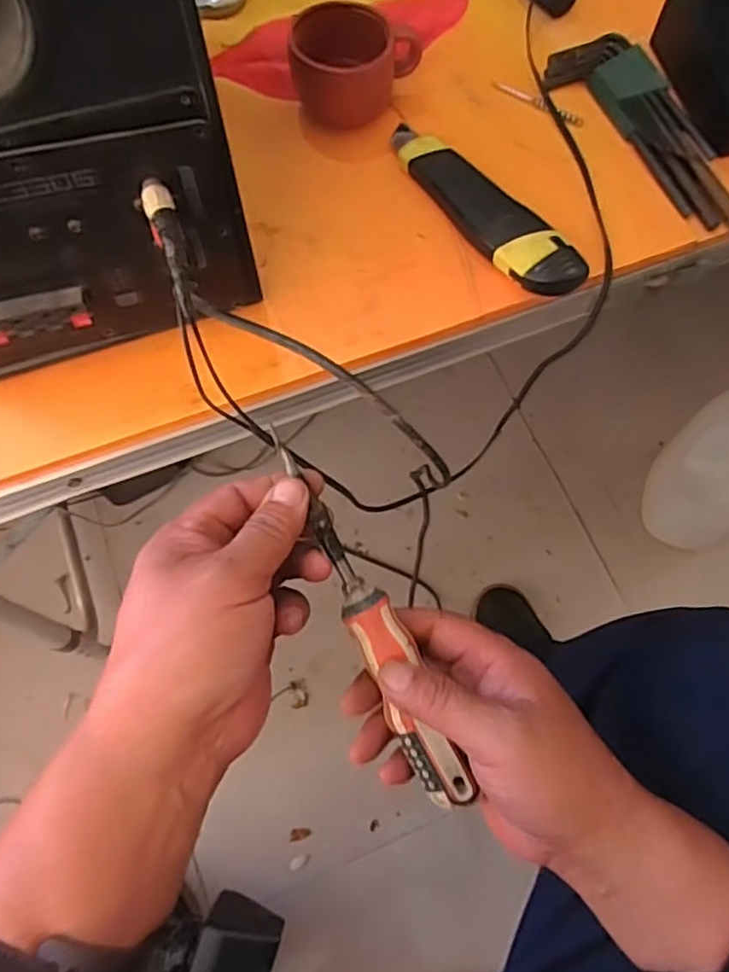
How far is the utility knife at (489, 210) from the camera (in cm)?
40.2
